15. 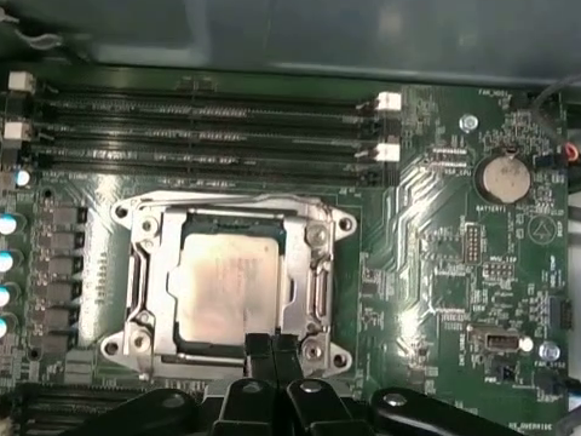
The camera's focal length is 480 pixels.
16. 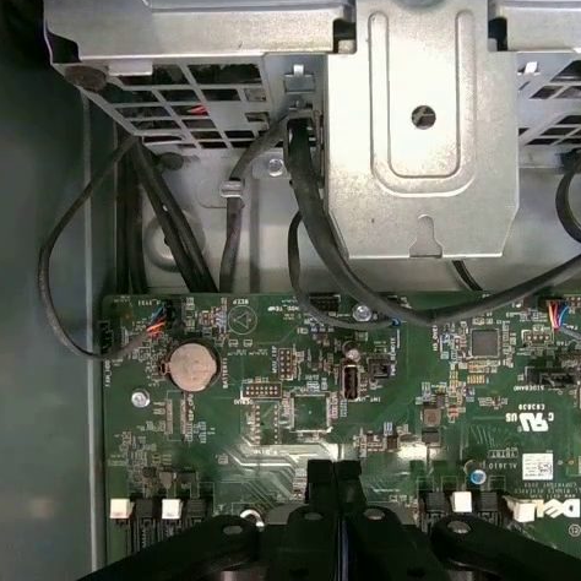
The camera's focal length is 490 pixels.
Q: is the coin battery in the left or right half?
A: Left.
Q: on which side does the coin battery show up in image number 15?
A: Right.
